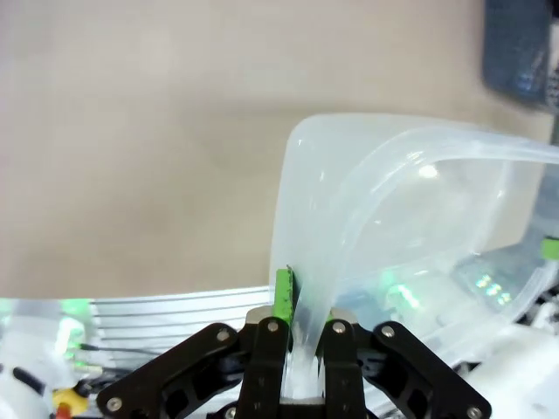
For this image, is the surface at (69, 96) less than 600 mm away from the camera?
A: No
B: Yes
=> B
What is the distance between the camera and the surface at (203, 31)?
A: 271 mm
B: 467 mm
=> A
How far back from the lens is the surface at (239, 10)?
A: 479 mm
B: 154 mm
C: 272 mm
=> C
Distance of the surface at (413, 107) from camera < 200 mm?
A: No
B: Yes
=> A
Can you tell how far the surface at (89, 374) is from the camera?
A: 295 mm
B: 486 mm
=> B
What's the depth to the surface at (78, 330)?
A: 467 mm
B: 231 mm
=> A
how far away is the surface at (44, 305) from the camera in this shot
A: 428 mm
B: 259 mm
=> A
